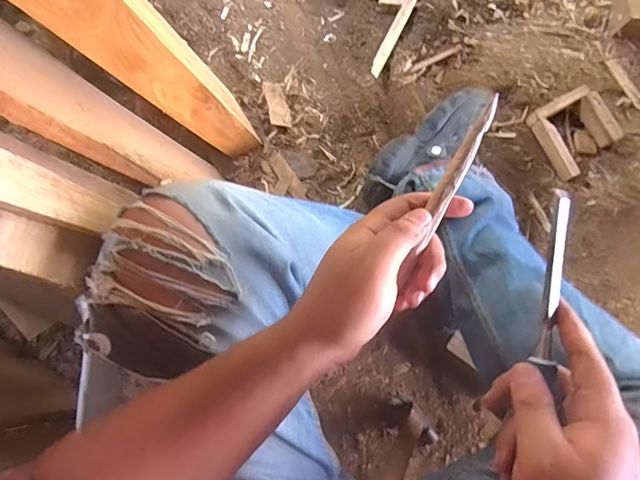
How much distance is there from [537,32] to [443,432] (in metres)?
0.818

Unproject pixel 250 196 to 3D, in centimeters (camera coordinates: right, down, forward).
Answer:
(-7.3, -4.5, 47.4)

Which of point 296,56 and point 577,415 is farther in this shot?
point 296,56

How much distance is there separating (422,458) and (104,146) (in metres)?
0.625

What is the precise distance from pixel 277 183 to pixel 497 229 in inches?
15.03

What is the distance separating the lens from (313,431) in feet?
1.549

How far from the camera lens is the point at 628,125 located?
890mm

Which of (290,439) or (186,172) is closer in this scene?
(290,439)

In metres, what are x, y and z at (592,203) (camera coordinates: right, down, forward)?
(0.498, -0.066, 0.834)

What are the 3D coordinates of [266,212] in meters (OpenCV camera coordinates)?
(-0.055, -0.028, 0.471)

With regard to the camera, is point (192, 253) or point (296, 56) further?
point (296, 56)

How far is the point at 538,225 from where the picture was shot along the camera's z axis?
833mm

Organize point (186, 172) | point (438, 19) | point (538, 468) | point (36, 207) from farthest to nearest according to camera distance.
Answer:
1. point (438, 19)
2. point (186, 172)
3. point (36, 207)
4. point (538, 468)

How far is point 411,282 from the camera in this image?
345 mm

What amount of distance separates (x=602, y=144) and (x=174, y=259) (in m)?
0.841

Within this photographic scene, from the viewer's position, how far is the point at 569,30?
37.93 inches

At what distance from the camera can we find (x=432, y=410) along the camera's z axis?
0.741m

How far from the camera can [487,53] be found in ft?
3.006

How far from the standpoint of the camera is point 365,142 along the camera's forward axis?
0.863 metres

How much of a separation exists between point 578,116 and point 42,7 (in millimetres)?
879

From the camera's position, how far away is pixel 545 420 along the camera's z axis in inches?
11.01

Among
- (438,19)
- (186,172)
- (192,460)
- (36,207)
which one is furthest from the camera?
(438,19)

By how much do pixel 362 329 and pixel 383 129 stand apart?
25.16 inches
